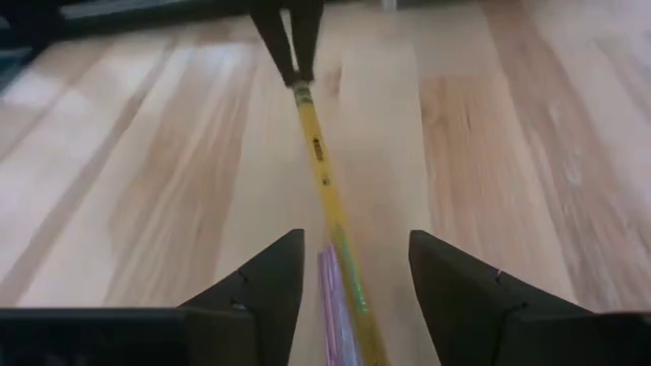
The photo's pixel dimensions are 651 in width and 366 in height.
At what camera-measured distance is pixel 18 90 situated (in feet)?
0.856

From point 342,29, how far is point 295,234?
0.578 feet

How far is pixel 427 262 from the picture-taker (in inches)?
3.56

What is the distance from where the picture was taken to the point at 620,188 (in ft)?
0.410

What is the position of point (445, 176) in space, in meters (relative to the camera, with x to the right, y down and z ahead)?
(0.051, -0.003, 0.143)

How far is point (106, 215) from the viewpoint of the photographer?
0.166m

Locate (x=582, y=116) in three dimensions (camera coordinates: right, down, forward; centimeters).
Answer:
(11.6, -3.1, 14.8)

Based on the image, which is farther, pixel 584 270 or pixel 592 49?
pixel 592 49

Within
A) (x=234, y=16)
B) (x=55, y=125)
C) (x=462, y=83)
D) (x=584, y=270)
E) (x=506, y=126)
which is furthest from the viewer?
(x=234, y=16)

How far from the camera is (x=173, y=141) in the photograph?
190 mm

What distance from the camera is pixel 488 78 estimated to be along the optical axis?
0.172 metres

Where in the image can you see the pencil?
(320, 162)

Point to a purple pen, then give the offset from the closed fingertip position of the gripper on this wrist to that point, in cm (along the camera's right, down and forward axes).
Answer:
(331, 280), offset (-0.9, 1.8, 1.6)

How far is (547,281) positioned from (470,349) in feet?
0.197

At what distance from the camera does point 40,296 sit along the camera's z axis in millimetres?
145

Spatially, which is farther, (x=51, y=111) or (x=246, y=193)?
(x=51, y=111)

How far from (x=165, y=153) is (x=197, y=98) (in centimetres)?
4.6

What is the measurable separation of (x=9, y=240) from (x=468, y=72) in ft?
0.841

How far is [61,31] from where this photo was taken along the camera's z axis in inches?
11.74
